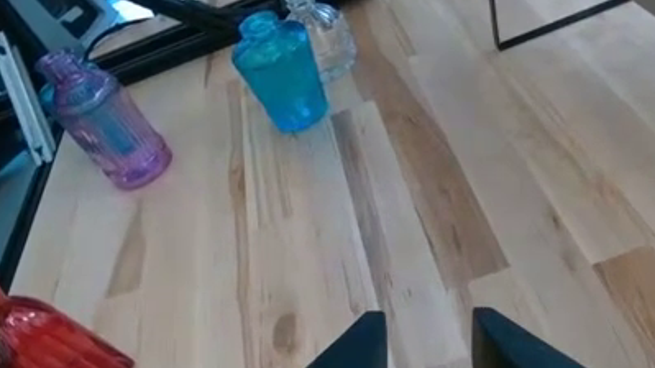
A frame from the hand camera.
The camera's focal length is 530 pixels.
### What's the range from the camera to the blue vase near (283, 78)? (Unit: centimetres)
The depth is 46cm.

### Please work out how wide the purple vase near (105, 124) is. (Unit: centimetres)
I'd put it at 6cm.

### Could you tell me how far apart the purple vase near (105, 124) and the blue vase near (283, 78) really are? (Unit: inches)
7in

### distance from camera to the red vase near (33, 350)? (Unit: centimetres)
The camera is 32cm from the red vase near (33, 350).

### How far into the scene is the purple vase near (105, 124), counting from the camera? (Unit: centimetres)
Approximately 47cm.

